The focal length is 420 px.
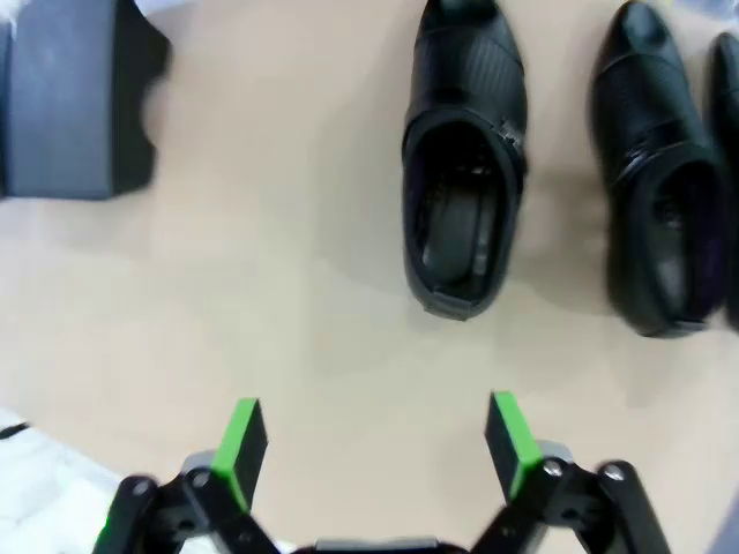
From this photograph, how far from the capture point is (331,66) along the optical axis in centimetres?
32.5

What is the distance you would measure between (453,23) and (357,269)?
0.209 metres

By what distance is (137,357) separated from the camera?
16.16 inches

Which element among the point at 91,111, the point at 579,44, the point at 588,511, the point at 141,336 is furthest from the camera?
the point at 141,336

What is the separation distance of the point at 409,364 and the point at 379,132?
192 mm

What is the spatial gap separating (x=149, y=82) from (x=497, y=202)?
0.347 metres

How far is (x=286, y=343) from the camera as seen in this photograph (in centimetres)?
36.5

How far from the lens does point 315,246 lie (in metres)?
0.347

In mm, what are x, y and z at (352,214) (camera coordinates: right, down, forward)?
(-13, -59, 337)

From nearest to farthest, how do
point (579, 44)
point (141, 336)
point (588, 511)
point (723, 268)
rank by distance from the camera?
point (588, 511) → point (723, 268) → point (579, 44) → point (141, 336)

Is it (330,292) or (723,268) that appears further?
(330,292)

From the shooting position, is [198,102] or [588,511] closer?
[588,511]

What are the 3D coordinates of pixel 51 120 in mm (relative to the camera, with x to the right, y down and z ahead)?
(-323, -169, 312)

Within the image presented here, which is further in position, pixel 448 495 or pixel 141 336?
pixel 141 336

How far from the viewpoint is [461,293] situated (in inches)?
9.39

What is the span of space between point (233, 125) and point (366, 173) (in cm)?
13.6

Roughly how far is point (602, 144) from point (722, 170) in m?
0.100

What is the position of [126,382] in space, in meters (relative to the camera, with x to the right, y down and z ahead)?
(-0.282, 0.111, 0.421)

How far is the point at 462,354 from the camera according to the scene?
0.331 metres

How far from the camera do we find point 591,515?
0.288ft

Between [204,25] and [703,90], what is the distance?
0.480 metres

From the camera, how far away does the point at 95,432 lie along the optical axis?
1.479ft

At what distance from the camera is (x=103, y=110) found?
294 mm
